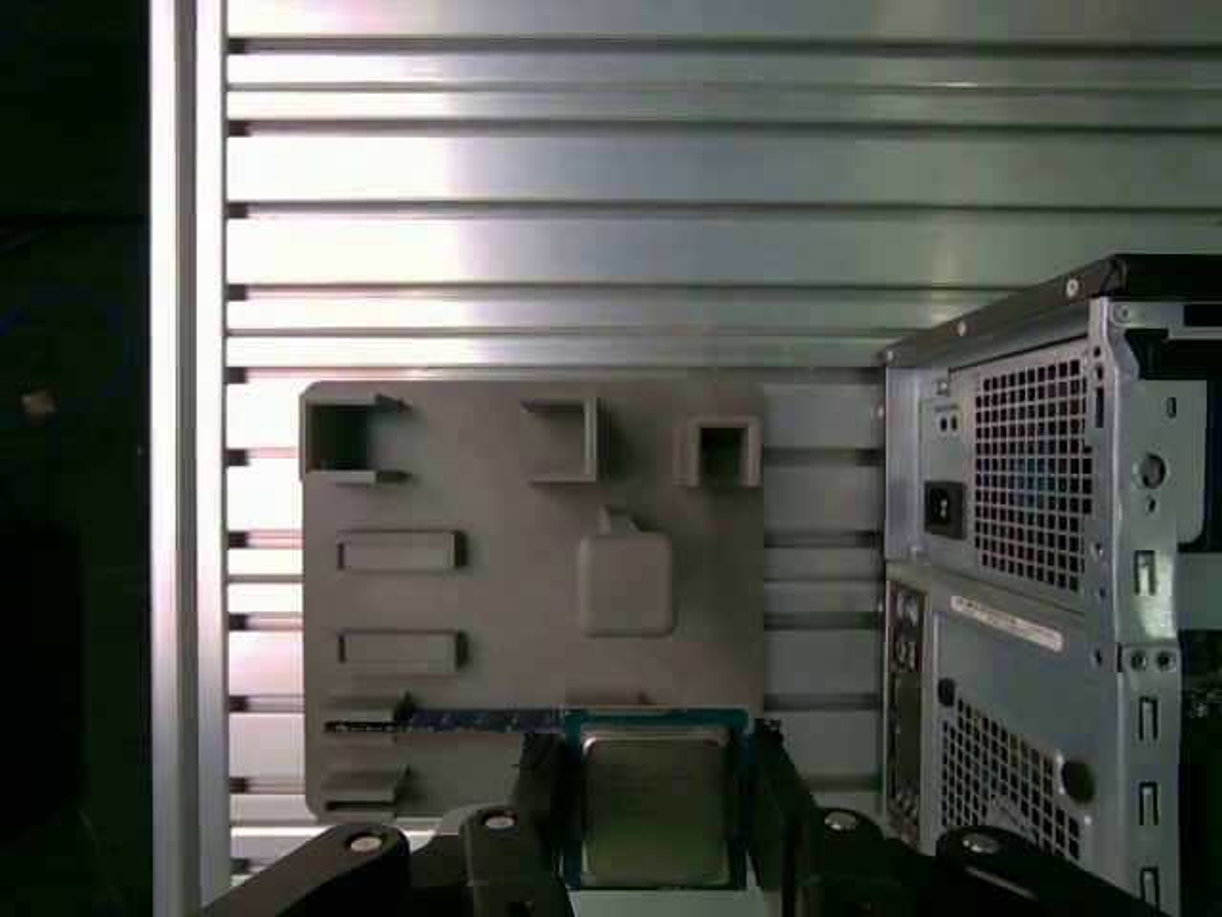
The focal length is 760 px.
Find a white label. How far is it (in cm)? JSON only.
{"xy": [1028, 631], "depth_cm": 23.5}
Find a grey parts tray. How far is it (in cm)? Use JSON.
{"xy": [527, 545], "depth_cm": 35.8}
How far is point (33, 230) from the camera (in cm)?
118.2
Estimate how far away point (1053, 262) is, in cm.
36.7
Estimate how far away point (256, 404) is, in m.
0.363
